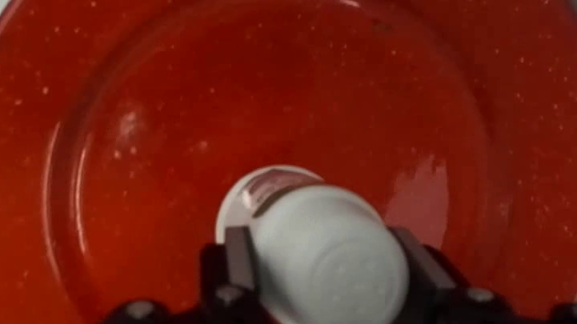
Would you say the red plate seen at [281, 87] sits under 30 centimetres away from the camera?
yes
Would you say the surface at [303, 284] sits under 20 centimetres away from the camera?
yes
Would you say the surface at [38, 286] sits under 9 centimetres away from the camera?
no
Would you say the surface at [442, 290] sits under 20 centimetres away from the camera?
yes
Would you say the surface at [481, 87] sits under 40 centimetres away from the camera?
yes
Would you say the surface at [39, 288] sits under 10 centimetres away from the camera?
no
